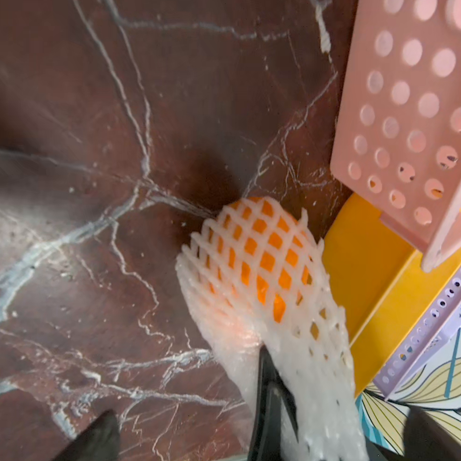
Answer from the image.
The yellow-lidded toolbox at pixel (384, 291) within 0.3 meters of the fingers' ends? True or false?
True
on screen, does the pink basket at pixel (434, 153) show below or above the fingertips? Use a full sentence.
The pink basket at pixel (434, 153) appears above the fingertips in the image.
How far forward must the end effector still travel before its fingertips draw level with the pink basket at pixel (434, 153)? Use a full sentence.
Along the gripper's pointing direction, the pink basket at pixel (434, 153) lies ahead of the fingertips by 0.068 meters.
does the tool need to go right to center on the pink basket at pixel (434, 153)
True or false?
True
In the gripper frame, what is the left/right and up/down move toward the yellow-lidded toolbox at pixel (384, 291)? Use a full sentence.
To line the gripper up with the yellow-lidded toolbox at pixel (384, 291) in its own frame, it should move 0.078 meters right and 0.025 meters down.
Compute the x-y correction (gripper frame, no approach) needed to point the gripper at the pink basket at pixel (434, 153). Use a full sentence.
To center the pink basket at pixel (434, 153) on the tool axis, the gripper moves 0.071 meters right and 0.061 meters up.
